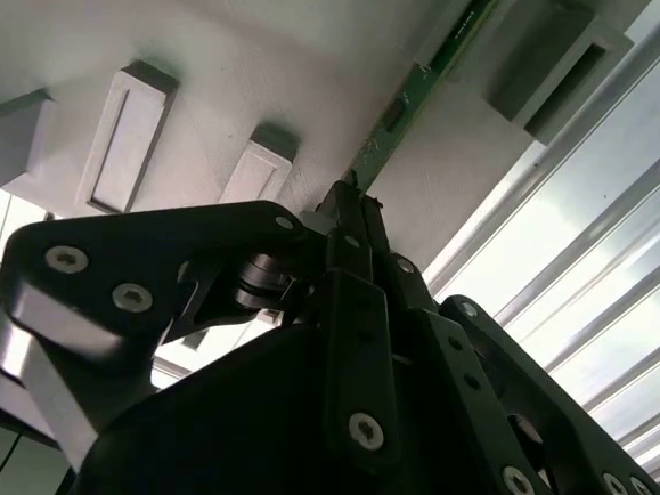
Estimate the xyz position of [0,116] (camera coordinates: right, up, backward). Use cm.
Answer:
(-10.4, 4.1, -13.7)

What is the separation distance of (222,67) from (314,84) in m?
0.031

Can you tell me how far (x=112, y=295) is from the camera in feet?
0.236

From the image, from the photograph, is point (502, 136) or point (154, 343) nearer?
point (154, 343)

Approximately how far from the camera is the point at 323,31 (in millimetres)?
145

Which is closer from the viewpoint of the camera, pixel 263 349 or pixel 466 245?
pixel 263 349

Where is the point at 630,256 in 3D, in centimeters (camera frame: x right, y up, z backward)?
(13.1, -0.4, -19.8)

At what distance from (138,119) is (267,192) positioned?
5.0cm

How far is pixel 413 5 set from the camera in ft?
0.463

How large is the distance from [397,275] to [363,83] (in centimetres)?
7.0

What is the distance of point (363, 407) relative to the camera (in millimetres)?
69

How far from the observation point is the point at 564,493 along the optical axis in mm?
87

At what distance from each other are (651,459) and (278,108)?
0.293 m

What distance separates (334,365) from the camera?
0.075m

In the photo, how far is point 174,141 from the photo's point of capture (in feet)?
0.539

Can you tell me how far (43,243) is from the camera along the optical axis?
0.074m

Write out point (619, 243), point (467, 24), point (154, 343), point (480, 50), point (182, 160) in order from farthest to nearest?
point (619, 243) → point (182, 160) → point (480, 50) → point (467, 24) → point (154, 343)

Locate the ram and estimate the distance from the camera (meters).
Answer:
(436, 62), 0.134 meters
